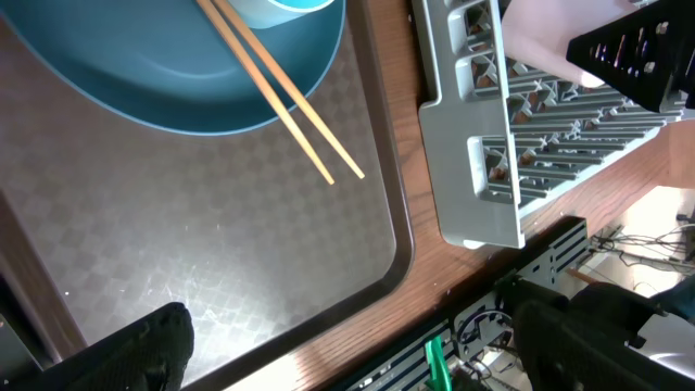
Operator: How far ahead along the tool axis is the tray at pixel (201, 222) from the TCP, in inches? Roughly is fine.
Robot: Close to 7 inches.
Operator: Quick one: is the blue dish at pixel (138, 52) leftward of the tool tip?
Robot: yep
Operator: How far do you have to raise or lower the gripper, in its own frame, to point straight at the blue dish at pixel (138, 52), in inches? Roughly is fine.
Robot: It's 2 inches up in the gripper's frame.
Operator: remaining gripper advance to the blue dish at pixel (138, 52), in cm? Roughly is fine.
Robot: Roughly 18 centimeters.
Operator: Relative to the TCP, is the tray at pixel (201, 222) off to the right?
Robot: nope
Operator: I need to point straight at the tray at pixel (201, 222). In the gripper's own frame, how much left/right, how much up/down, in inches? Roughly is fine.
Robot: It's 5 inches left and 3 inches down in the gripper's frame.
